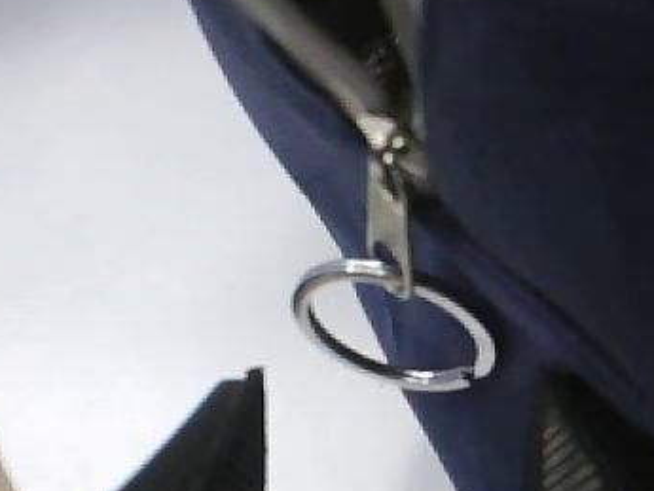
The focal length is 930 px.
What distance is the surface at (14, 80) from the camera at? (in mm) -> 275 millimeters
Camera-wise, the surface at (182, 54) or the surface at (243, 425), which is closer? -> The surface at (243, 425)
Which of the two, the surface at (196, 184) or the surface at (368, 414), is further from the camera? -> The surface at (196, 184)
The surface at (188, 110) is how far from the camera? (in mm) -> 259 millimeters
The surface at (145, 148): less than 590 millimeters from camera? (Y/N) -> Y
Kindly provide the distance between the surface at (188, 110) and the surface at (145, 148). (in mm) -> 16 millimeters
